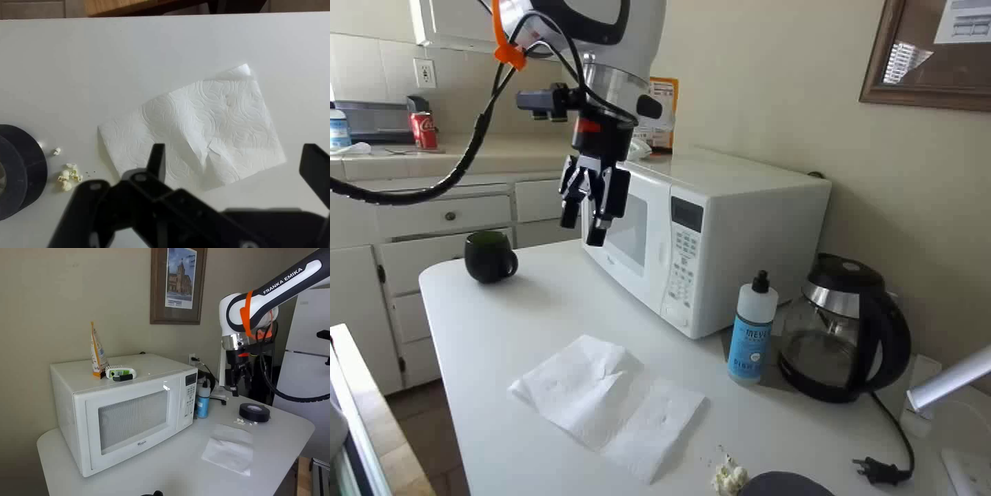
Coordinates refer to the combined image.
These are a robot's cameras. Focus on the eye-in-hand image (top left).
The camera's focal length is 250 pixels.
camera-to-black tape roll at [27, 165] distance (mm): 412
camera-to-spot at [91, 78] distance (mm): 449
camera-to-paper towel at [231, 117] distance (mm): 419
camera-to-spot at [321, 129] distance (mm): 399
